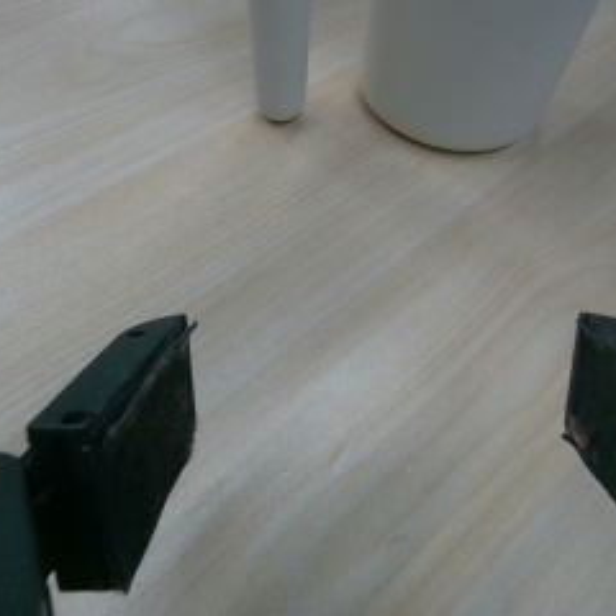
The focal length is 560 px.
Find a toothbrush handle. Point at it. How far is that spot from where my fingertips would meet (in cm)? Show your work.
Where the fingertips would meet: at (386, 345), depth ≈ 11.4 cm
Toothbrush handle: at (291, 55), depth ≈ 17.3 cm
Forward = object depth - fingertip depth = 17.3 - 11.4 = 5.9 cm
Right of the fingertips ≈ -2.5 cm
Down from the fingertips ≈ -8.6 cm
Distance = √(forward² + right² + down²) = √(5.9² + (-2.5)² + (-8.6)²) = 10.7 cm
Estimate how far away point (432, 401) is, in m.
0.142
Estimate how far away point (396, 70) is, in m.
0.182
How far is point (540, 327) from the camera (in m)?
0.159
